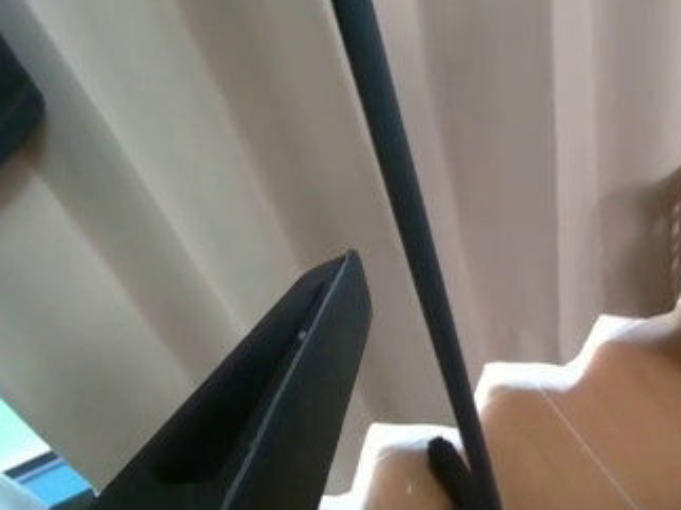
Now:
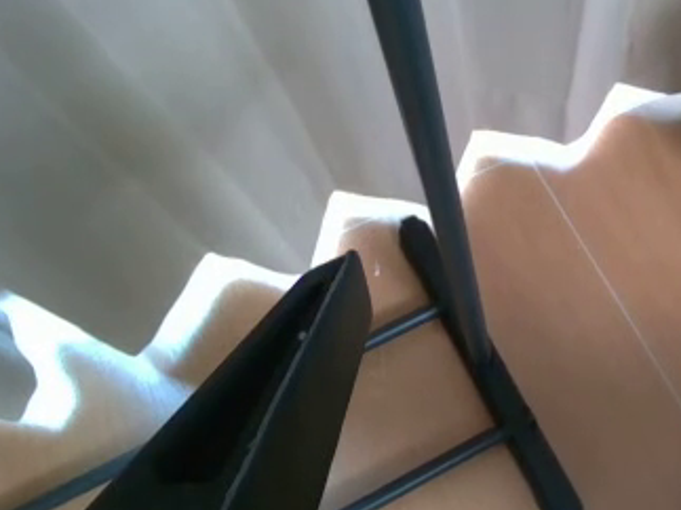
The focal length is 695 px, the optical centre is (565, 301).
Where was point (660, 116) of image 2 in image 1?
[642, 339]
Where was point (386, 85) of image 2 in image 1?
[412, 320]
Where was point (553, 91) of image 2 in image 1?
[545, 321]
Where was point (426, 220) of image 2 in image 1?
[452, 437]
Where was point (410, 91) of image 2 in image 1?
[422, 282]
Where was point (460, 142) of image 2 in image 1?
[474, 367]
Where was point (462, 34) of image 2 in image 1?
[470, 286]
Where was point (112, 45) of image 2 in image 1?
[222, 297]
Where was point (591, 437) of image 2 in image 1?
out of view
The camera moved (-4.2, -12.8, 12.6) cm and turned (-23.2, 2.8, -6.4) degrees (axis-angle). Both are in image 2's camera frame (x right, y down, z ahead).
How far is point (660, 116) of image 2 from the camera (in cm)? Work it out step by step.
Same point in image 1: (642, 339)
Lens distortion: small
Corrected for the turn = (642, 339) rotated by (23.2, -2.8, 6.4) degrees = (623, 55)
Parallax in y = 55 - 116 = -61 px
Pixels from centre = 55 - 301 = -246 px
Depth = (focal length * move down - pixels from centre * move ahead) / parallax = (695 * (-12.8) - (-246) * 12.6) / (-61) = (-8896 - (-3099.6)) / (-61) = -5796.4 / (-61) = 95.0 cm
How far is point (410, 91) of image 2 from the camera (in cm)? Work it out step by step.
Same point in image 1: (422, 282)
Lens distortion: small
Corrected for the turn = (422, 282) rotated by (23.2, -2.8, 6.4) degrees = (389, -42)
Parallax in y = -42 - 91 = -133 px
Pixels from centre = -42 - 301 = -343 px
Depth = (focal length * move down - pixels from centre * move ahead) / parallax = (695 * (-12.8) - (-343) * 12.6) / (-133) = (-8896 - (-4321.8)) / (-133) = -4574.2 / (-133) = 34.4 cm
